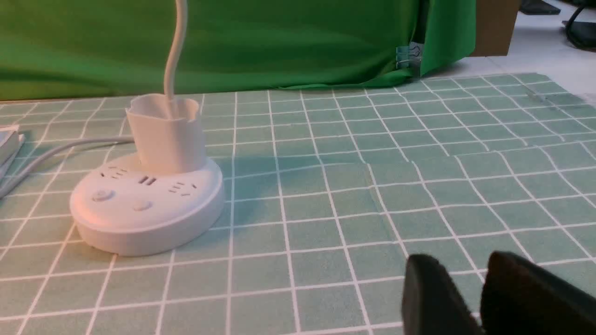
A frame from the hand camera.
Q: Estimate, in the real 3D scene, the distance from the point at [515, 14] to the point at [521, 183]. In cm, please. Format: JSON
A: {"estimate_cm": 43.0}
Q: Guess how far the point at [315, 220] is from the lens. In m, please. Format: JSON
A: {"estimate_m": 0.387}
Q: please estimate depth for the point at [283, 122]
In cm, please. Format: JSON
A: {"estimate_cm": 55.5}
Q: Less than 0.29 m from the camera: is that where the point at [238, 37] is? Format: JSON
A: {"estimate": false}
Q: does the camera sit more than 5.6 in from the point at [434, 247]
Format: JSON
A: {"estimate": true}
